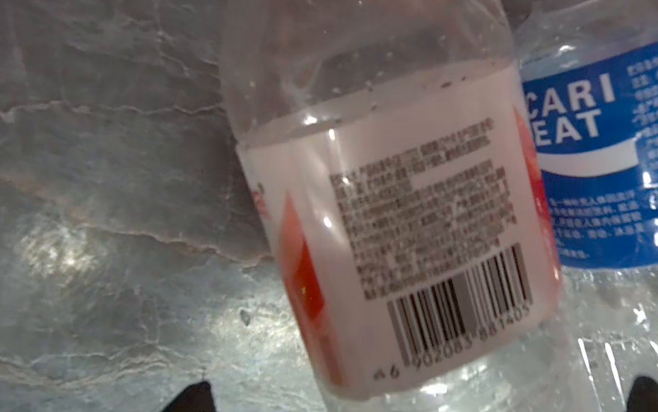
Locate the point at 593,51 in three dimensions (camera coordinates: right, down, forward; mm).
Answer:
(56, -31, 91)

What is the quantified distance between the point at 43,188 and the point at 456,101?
0.11 meters

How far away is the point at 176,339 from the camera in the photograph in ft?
0.50

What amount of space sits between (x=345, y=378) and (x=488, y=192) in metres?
0.04

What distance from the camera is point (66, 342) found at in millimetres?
148

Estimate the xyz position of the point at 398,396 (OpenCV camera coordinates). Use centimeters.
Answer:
(1.4, 3.3, 9.5)

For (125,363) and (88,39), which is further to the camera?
(125,363)

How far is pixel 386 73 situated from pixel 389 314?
41mm

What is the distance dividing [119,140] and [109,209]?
0.058 feet

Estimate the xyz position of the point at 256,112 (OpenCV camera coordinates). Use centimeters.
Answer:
(-1.2, -1.6, 8.8)

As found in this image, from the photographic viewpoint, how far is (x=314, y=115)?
8.3 cm

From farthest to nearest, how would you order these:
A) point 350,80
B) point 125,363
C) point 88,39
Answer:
point 125,363
point 88,39
point 350,80

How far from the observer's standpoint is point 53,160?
13.7 centimetres

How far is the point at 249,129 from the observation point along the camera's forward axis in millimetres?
90

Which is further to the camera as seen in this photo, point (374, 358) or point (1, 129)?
point (1, 129)

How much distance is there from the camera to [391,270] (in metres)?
0.09

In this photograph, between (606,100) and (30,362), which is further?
(30,362)

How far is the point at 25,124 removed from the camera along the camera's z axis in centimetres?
13.4

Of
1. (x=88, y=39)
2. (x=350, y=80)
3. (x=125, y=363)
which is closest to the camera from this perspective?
(x=350, y=80)

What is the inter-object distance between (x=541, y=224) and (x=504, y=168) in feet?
0.05

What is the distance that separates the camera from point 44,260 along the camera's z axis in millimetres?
143

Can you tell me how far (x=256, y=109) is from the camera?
88 millimetres

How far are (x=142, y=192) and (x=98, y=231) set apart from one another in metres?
0.01
